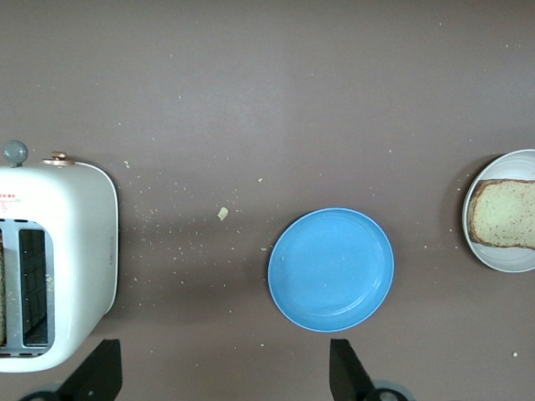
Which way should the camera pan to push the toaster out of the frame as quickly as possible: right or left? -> right
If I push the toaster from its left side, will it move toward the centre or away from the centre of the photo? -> toward the centre
